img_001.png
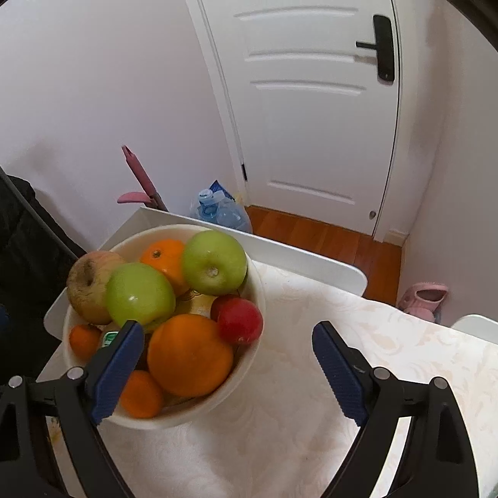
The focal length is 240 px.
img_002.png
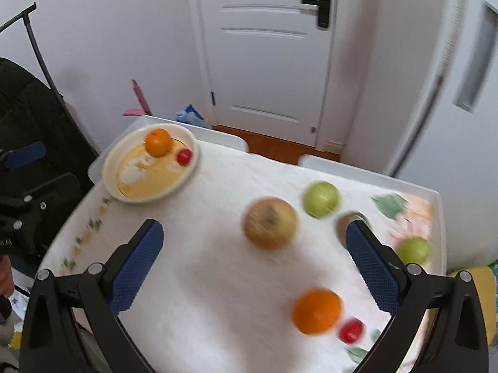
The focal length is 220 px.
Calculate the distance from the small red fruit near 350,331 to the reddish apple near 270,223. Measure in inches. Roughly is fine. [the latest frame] 7
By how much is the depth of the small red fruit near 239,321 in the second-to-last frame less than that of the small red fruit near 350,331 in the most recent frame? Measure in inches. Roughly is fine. 1
